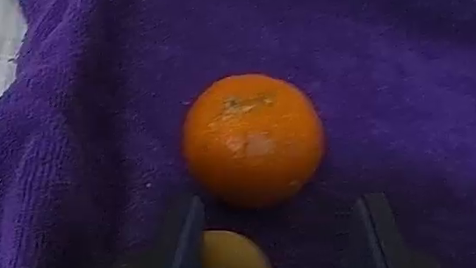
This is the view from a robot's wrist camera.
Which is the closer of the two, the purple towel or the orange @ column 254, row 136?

the orange

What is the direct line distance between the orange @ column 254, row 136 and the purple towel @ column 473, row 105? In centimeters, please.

13.5 cm

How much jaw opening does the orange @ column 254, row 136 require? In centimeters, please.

4.2 cm

